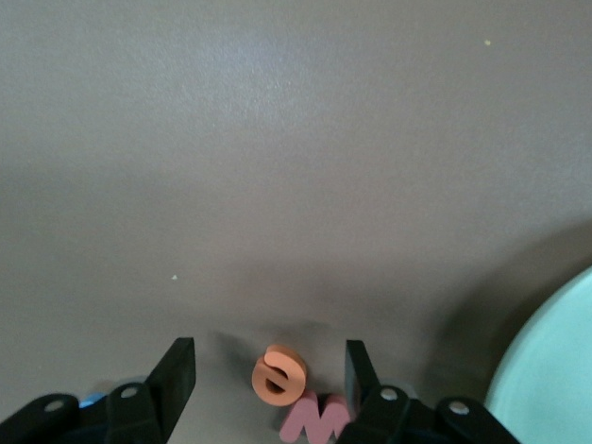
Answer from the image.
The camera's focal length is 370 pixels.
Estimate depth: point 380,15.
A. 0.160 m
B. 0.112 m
A
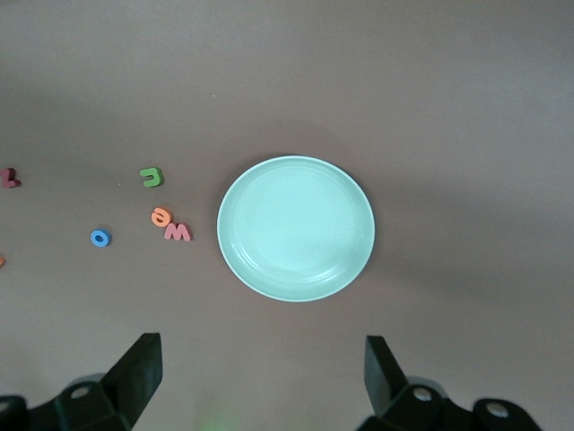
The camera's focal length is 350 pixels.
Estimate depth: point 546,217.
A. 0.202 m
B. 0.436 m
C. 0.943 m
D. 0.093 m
B
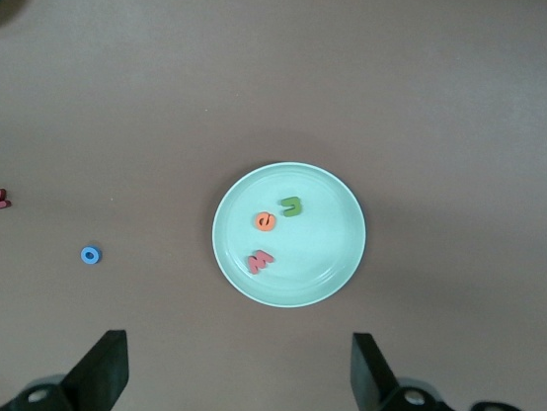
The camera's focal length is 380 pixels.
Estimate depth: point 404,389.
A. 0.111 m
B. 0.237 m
A
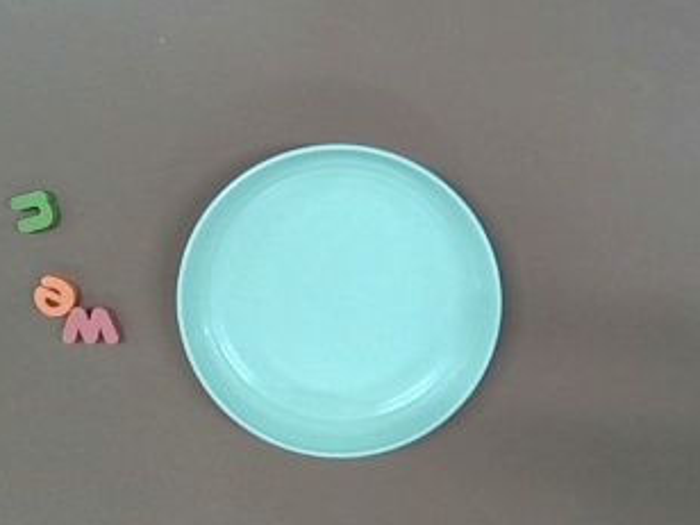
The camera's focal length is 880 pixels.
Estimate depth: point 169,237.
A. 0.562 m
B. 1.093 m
A
